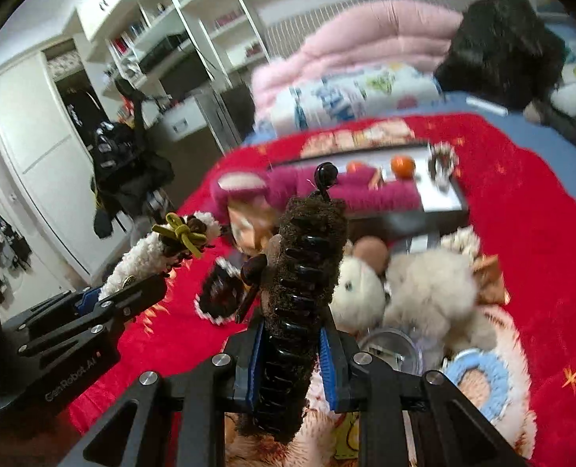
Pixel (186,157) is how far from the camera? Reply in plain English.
The range from the camera to pixel (186,157) is 1524 mm.
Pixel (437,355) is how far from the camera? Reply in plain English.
The range from the camera to pixel (437,355) is 130 mm.
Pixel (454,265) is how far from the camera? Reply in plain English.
The range from the camera to pixel (454,265) is 136 mm.
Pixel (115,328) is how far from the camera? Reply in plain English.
The range from the camera to pixel (115,328) is 93 mm.
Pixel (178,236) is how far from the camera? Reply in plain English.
The range from the camera to pixel (178,236) is 150 mm.
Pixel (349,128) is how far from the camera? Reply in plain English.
The range from the camera to pixel (349,128) is 629 mm.
